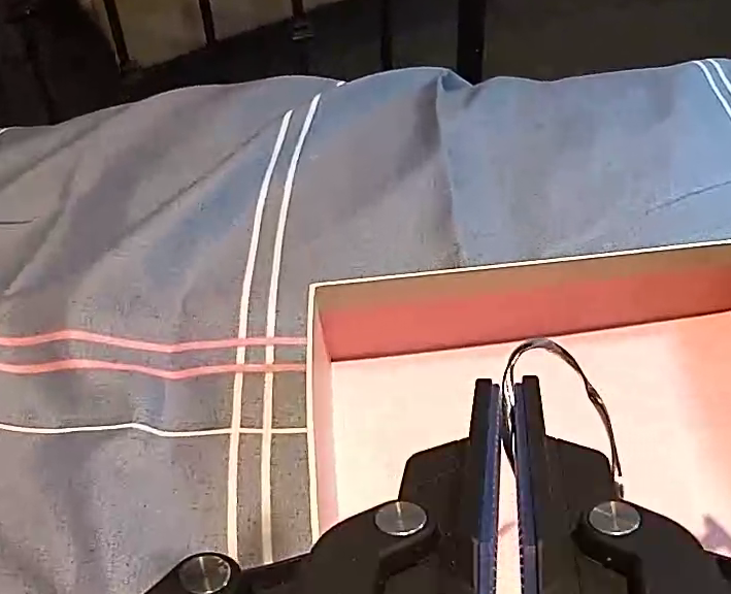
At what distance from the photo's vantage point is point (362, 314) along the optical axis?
256 mm

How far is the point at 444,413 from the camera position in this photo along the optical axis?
0.840 feet

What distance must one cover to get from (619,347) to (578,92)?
0.213m

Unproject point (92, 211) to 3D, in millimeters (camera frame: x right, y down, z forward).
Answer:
(-160, -44, 341)

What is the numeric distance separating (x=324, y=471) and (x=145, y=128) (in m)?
0.267

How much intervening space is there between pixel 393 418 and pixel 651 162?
215mm

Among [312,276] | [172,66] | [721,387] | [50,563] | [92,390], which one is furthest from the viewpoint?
[172,66]

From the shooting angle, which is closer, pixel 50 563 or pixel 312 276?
pixel 50 563

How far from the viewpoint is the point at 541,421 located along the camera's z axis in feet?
0.339

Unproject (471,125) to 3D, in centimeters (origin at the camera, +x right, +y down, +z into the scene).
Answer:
(6.2, -10.3, 36.7)

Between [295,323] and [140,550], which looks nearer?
[140,550]

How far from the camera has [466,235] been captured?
0.316 meters

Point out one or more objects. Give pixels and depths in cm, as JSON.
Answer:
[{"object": "open box", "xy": [542, 276], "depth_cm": 24.6}, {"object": "grey-blue striped bedsheet", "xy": [46, 279], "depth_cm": 30.3}]

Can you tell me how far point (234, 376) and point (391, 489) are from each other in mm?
84

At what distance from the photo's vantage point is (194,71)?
3.780ft

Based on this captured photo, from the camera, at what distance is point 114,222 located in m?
0.329

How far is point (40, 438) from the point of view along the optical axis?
9.86 inches

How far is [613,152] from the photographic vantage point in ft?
1.134
